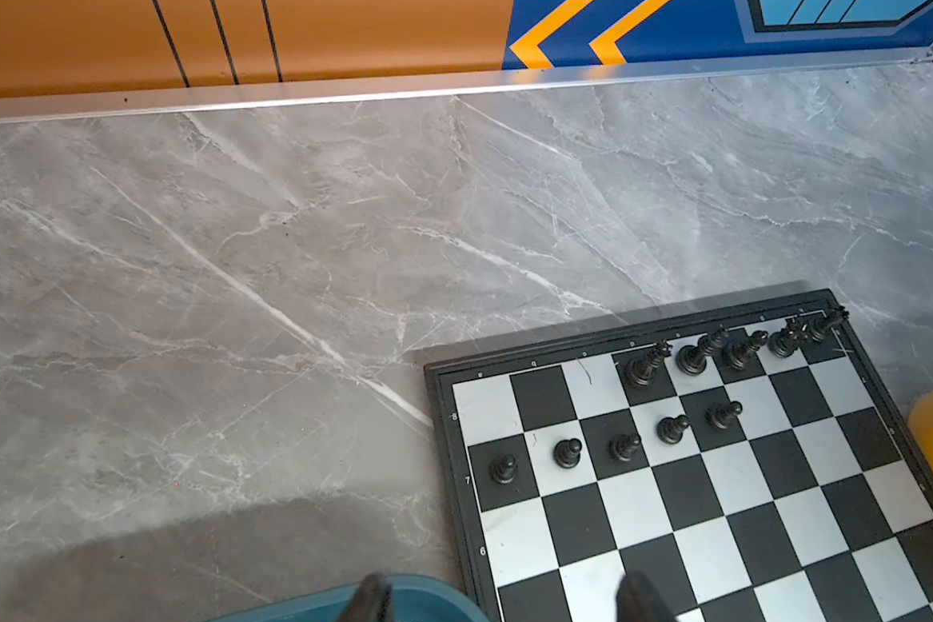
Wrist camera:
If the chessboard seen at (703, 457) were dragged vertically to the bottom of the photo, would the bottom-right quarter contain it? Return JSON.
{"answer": "yes"}

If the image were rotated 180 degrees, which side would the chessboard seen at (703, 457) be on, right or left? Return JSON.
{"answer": "left"}

